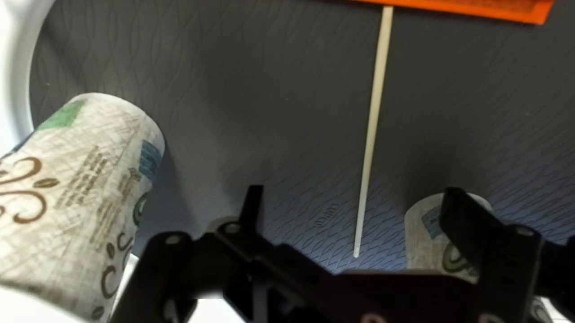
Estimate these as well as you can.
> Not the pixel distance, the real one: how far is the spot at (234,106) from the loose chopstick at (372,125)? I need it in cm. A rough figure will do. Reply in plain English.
The spot at (234,106) and the loose chopstick at (372,125) are 8 cm apart.
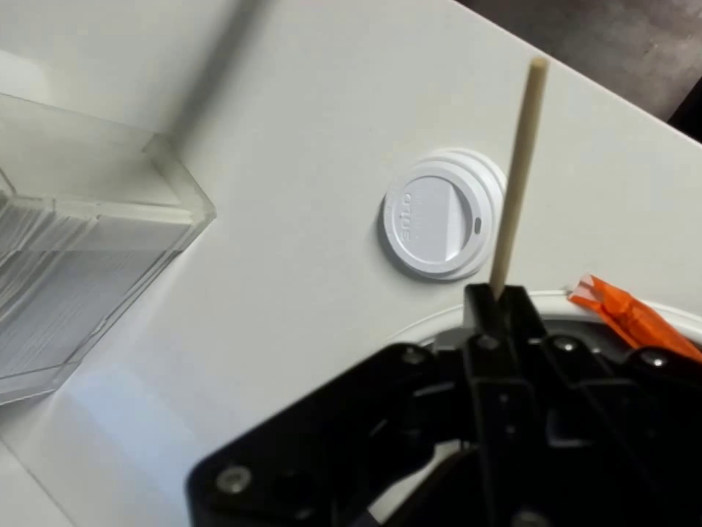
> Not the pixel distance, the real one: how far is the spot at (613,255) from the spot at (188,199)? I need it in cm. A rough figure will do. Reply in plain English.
The spot at (613,255) and the spot at (188,199) are 34 cm apart.
